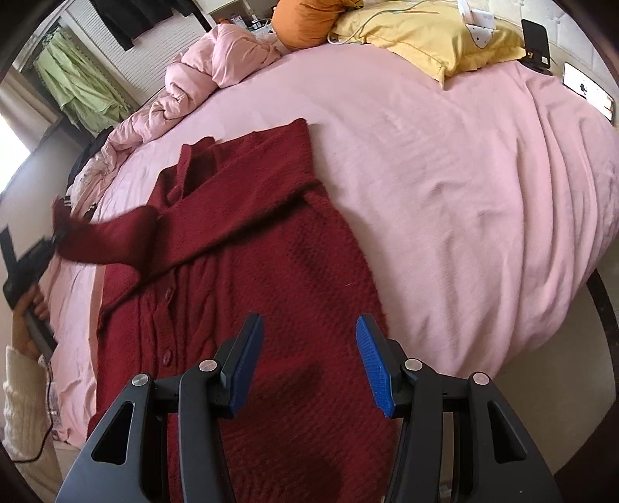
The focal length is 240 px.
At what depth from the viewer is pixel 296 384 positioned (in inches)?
6.87

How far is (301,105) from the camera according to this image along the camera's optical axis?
38.5 cm

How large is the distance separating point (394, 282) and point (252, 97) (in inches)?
22.42

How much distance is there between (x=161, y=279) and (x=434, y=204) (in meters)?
0.374

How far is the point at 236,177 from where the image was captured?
1.052 ft

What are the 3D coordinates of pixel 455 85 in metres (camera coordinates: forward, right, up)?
(0.276, 0.264, 0.311)

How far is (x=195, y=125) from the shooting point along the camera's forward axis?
22.42 inches

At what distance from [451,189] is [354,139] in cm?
14.9

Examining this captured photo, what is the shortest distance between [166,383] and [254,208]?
22.5 cm

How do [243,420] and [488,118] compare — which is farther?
[488,118]

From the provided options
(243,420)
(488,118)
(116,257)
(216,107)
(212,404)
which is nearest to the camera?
(212,404)

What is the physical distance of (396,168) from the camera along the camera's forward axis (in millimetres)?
245

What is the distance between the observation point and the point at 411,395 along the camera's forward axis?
64 mm

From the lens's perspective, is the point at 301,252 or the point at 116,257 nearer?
the point at 301,252

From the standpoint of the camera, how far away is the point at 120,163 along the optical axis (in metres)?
0.786

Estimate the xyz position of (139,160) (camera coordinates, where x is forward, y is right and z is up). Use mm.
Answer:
(674, -637, 373)

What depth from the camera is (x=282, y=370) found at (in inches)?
7.27

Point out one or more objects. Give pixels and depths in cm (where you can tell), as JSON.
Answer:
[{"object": "orange cushion", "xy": [305, 23]}, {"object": "yellow pillow", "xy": [425, 35]}, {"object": "bunched pink duvet", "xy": [209, 69], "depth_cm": 58.2}, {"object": "pink sheet", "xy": [444, 163], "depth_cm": 22.4}]
